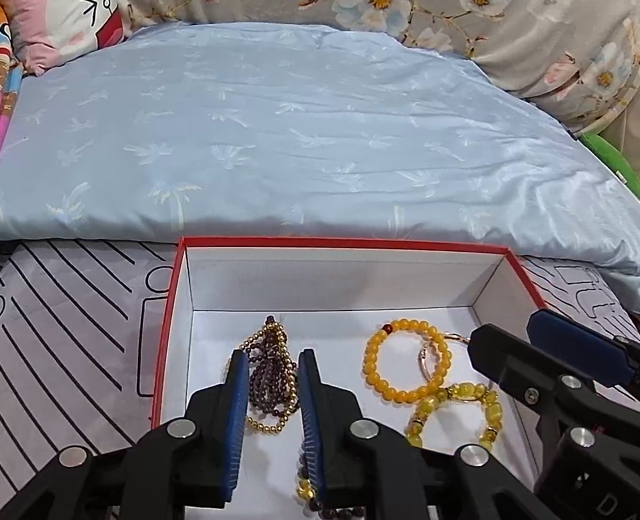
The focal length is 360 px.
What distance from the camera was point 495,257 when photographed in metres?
0.25

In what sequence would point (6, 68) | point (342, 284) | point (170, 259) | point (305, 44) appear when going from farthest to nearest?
point (305, 44), point (6, 68), point (170, 259), point (342, 284)

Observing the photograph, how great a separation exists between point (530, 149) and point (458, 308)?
0.46 metres

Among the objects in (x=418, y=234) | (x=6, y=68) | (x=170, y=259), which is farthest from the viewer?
(x=6, y=68)

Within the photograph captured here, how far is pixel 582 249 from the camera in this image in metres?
0.36

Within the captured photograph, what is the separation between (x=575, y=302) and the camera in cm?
31.8

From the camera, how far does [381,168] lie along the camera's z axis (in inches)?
13.91

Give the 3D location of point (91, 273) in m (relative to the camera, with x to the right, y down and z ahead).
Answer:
(-0.172, 0.010, 0.233)

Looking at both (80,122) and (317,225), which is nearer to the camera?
(317,225)

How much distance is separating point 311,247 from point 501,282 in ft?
0.50

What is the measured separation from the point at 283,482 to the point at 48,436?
136mm

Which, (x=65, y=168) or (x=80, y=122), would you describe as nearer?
(x=65, y=168)

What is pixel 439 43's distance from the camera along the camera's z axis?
0.92 metres

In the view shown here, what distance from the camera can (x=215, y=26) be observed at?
0.75 metres

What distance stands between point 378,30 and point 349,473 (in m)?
1.09

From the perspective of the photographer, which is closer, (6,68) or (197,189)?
(197,189)

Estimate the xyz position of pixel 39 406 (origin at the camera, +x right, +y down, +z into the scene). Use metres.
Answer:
(-0.163, 0.088, 0.152)

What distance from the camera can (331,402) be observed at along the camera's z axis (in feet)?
0.30

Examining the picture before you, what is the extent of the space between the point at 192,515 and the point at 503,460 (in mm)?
191

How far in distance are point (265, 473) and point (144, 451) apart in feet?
0.41

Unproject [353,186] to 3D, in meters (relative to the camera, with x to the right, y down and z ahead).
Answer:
(0.031, -0.066, 0.318)

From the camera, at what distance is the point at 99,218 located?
0.767 ft

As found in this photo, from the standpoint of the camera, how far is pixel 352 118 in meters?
0.44
